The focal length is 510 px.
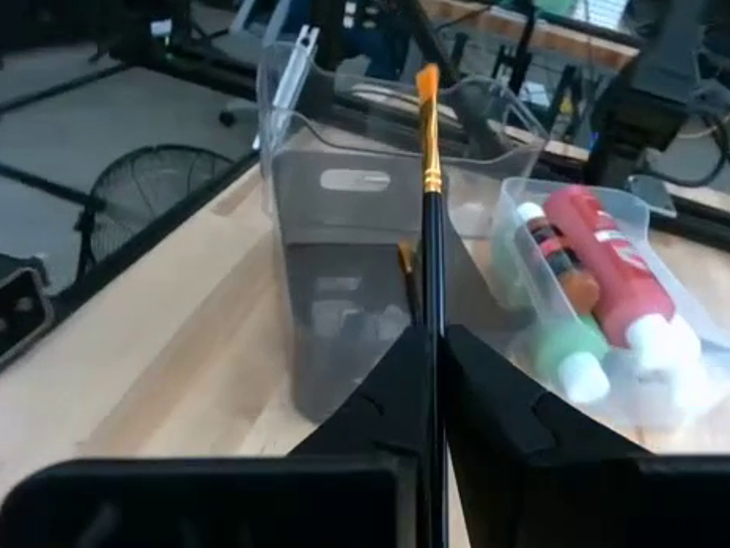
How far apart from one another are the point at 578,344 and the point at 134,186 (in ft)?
3.498

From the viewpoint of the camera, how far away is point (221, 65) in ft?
2.217

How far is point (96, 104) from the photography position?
7.863 ft

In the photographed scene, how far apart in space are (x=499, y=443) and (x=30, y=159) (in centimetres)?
230.6

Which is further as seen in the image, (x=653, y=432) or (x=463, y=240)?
(x=463, y=240)

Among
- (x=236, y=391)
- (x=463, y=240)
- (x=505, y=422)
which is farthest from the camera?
(x=463, y=240)

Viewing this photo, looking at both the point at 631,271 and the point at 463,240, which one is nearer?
the point at 631,271

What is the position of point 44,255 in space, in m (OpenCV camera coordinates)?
(-0.944, -0.054, 1.565)

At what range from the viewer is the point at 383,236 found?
17.61 inches

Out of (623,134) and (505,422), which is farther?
(623,134)

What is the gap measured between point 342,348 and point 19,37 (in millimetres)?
3065

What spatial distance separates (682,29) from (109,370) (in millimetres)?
565

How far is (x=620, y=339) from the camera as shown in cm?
31.5

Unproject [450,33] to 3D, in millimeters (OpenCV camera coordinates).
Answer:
(257, -713, 1488)

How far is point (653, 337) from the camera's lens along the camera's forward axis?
30.7cm

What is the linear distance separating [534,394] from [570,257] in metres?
0.292

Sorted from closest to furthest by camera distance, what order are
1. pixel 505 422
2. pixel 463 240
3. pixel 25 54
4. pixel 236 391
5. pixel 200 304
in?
pixel 505 422 → pixel 236 391 → pixel 200 304 → pixel 463 240 → pixel 25 54

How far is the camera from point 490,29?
1436 millimetres

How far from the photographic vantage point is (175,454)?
0.276 metres

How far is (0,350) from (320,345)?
177mm

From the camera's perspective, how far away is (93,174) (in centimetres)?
195.1

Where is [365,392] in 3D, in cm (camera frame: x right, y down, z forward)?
(0.0, 1.7, 7.4)

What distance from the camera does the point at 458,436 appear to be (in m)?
0.087
